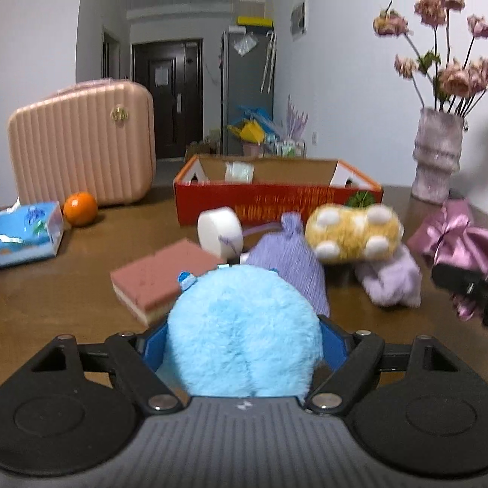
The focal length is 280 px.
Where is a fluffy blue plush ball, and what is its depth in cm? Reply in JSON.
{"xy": [243, 330], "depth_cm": 11.4}
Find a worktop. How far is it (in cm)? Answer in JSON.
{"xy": [41, 312], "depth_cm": 24.0}
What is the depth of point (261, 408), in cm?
5.8
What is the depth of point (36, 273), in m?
0.301
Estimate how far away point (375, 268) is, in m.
0.270
